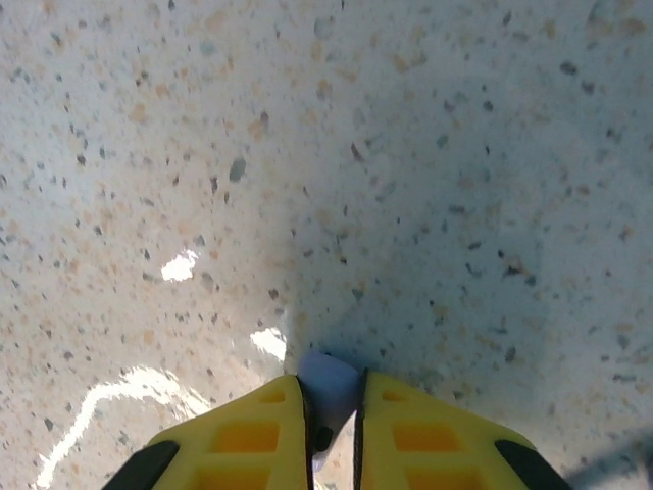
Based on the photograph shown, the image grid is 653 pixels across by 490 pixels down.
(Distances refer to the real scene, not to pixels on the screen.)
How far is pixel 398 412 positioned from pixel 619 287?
49 mm

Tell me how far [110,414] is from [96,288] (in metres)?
0.040

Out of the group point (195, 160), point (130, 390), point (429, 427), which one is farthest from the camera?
point (130, 390)

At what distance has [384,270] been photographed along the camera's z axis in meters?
0.086

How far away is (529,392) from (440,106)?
6.3cm

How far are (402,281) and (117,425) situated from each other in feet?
0.313

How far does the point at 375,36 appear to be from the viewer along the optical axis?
0.075 meters

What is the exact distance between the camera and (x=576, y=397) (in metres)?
0.084

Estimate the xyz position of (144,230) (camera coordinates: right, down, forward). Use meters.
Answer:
(-0.045, -0.005, 0.097)

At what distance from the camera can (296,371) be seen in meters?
0.098

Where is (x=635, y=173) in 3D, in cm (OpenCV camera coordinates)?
(5.5, -1.4, 7.1)

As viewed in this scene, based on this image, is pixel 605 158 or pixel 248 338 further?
pixel 248 338

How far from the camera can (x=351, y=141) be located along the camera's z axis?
8.1cm

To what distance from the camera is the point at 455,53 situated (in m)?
0.073

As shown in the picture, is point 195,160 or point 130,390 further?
point 130,390

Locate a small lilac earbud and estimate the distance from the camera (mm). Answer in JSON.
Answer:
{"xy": [329, 380], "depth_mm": 86}

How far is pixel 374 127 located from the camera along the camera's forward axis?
0.079 metres

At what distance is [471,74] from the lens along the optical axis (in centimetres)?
7.3
